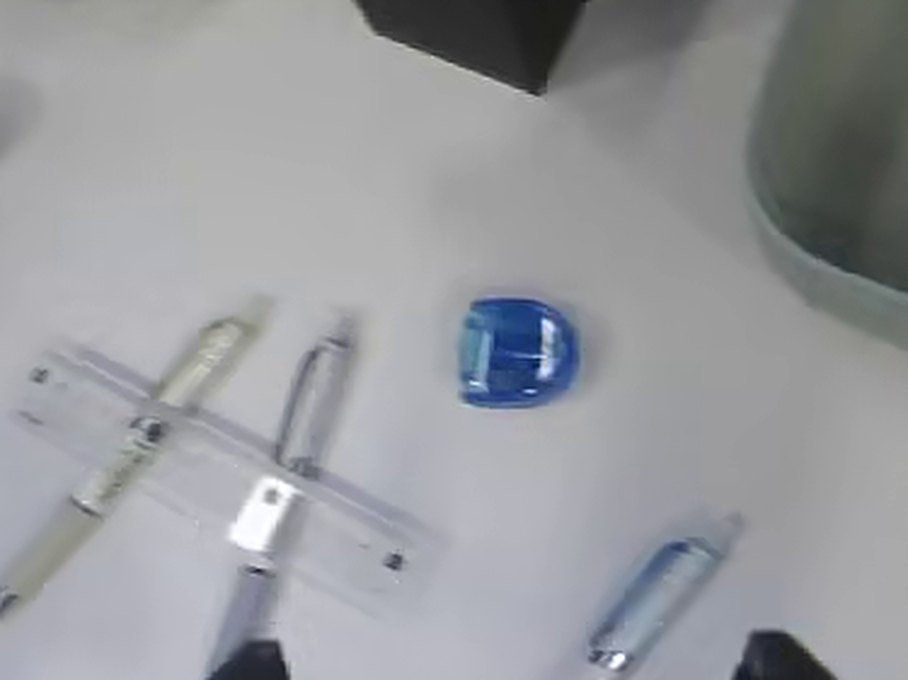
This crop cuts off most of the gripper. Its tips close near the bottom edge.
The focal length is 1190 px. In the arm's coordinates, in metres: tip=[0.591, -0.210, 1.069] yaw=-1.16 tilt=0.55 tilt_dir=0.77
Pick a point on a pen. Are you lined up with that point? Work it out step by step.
Pen: pixel (684, 565)
Spot straight below the gripper: (661, 568)
Gap right in the image ≈ 0.007 m
Gap up in the image ≈ 0.001 m
Image right, in the arm's axes = (cos(yaw), sin(yaw)) = (cos(-1.16), sin(-1.16)) = (0.399, -0.917)
Image up, in the arm's axes = (-sin(yaw), cos(yaw)) = (0.917, 0.399)
Move = gap right × image right + gap up × image up = 0.007 × (0.399, -0.917) + 0.001 × (0.917, 0.399) = (0.004, -0.006) m
Target = tip + move = (0.591, -0.210) + (0.004, -0.006) = (0.595, -0.216) m
Distance to move = √(0.004² + (-0.006)²) = 0.007 m
Lined up (within 0.02 m)? 0.007 < 0.02, so yes
